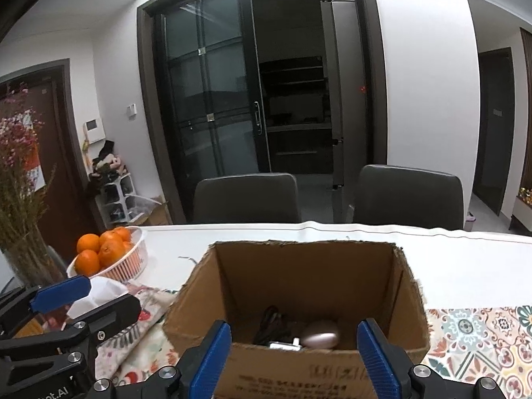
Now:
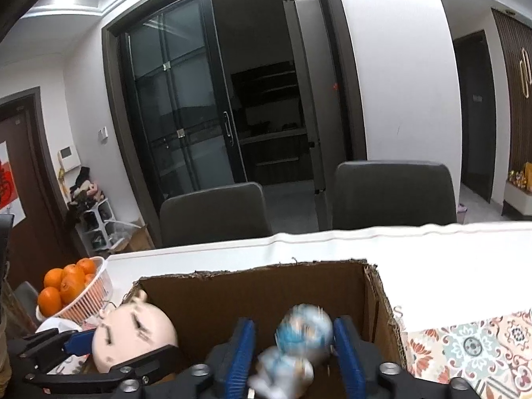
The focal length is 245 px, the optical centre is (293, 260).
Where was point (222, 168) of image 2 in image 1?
[248, 154]
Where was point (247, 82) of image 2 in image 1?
[274, 72]
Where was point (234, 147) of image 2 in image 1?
[261, 135]
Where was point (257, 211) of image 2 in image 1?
[290, 200]
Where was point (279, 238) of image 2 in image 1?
[309, 225]
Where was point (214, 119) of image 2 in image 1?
[245, 107]
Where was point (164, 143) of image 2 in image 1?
[189, 124]
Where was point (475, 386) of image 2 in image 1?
[467, 357]
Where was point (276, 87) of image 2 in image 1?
[302, 80]
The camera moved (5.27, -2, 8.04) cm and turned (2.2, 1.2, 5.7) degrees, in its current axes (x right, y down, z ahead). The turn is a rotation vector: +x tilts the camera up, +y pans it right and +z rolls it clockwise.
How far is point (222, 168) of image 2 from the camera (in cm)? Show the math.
Same point in image 1: (248, 154)
Lens distortion: too large to triangulate
Depth ≈ 141.2 cm
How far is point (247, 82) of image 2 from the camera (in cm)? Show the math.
Same point in image 1: (274, 72)
Lens distortion: too large to triangulate
Depth ≈ 259.0 cm
